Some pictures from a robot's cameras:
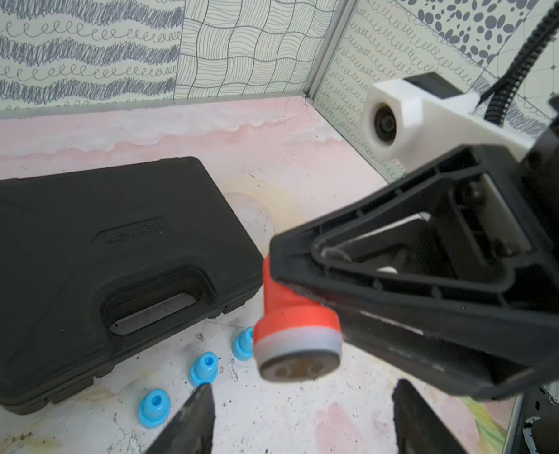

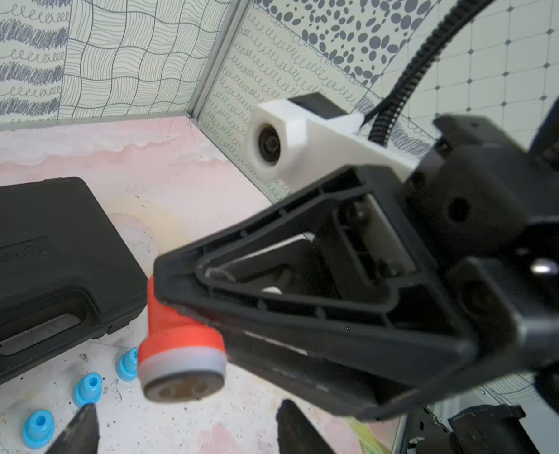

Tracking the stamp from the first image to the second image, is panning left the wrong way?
no

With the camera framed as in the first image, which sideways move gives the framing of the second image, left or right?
right

